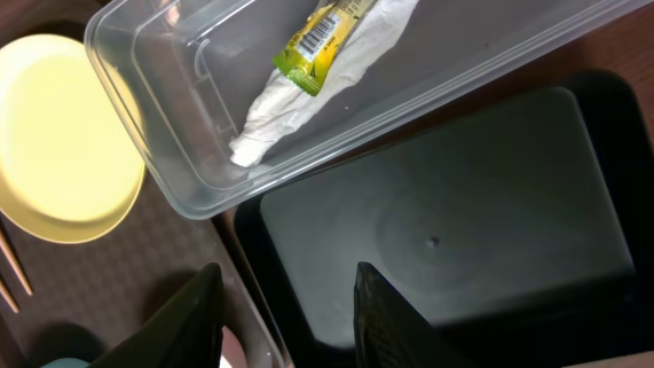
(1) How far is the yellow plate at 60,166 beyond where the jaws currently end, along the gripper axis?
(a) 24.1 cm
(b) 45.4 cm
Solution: a
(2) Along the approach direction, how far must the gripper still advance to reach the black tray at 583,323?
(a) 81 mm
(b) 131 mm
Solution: b
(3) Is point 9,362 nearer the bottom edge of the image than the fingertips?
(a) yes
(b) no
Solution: a
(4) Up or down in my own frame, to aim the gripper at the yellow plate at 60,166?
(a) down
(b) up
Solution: a
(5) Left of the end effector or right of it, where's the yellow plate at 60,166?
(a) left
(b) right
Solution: a
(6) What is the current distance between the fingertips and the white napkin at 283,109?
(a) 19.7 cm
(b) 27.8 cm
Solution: a
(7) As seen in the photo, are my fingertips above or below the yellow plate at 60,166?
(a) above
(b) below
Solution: b
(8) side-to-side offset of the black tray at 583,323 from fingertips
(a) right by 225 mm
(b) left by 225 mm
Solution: a
